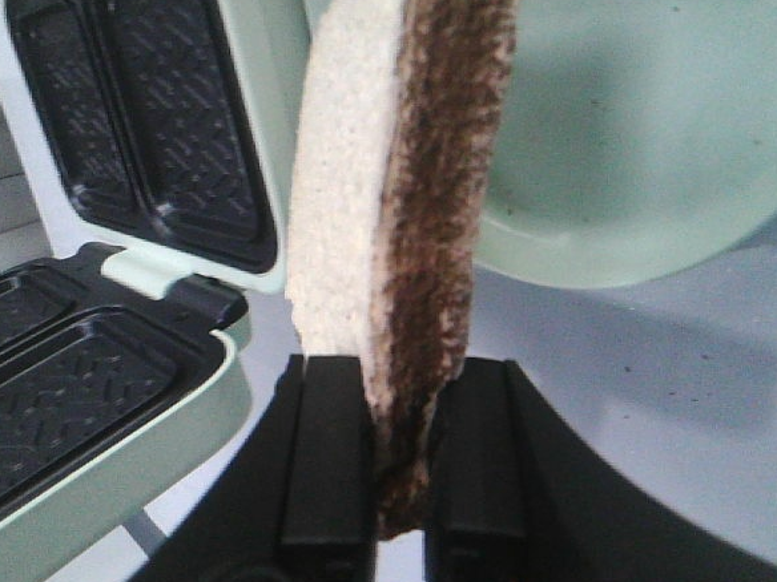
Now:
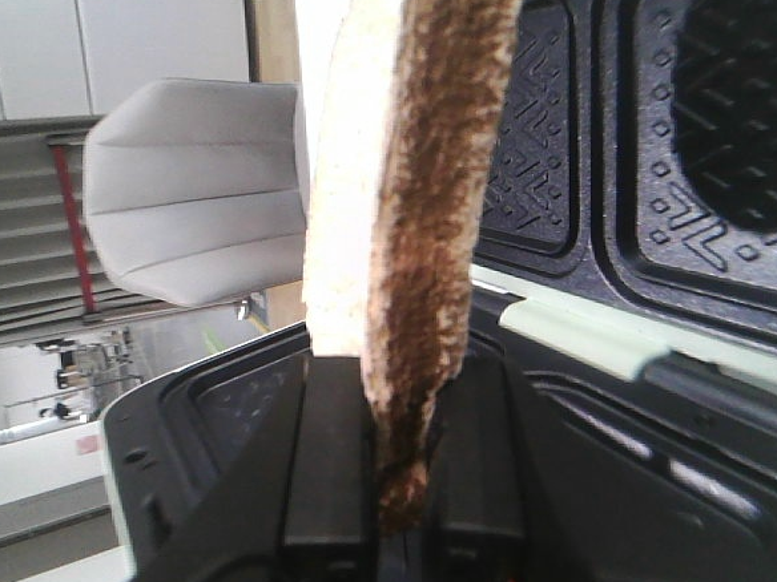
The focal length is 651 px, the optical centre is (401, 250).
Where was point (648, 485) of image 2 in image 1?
[137, 371]
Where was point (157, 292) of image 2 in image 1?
out of view
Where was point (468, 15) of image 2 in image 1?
moved
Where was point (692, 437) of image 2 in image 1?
[170, 332]
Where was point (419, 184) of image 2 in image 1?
moved
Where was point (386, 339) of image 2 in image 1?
moved
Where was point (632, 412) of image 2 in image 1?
[148, 322]
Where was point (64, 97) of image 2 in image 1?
out of view
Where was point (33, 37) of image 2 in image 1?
out of view
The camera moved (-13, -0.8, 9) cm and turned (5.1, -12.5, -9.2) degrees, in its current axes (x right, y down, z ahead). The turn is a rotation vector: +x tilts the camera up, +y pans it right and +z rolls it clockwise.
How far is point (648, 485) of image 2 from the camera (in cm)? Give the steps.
Same point in image 1: (137, 371)
Lens distortion: small
Without the rotation = (137, 371) rotated by (-5.1, 12.5, 9.2) degrees = (268, 391)
Disparity in x = 268 - 648 = -380 px
Pixels from centre = 268 - 401 = -133 px
Depth = (focal length × move right - pixels from centre × move ahead) / disparity = (651 × (-13) - (-133) × 9) / (-380) = (-8463 - (-1197)) / (-380) = -7266 / (-380) = 19.1 cm
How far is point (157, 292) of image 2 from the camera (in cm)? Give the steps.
Same point in image 1: out of view, so can't triangulate
Depth ≈ 139.3 cm
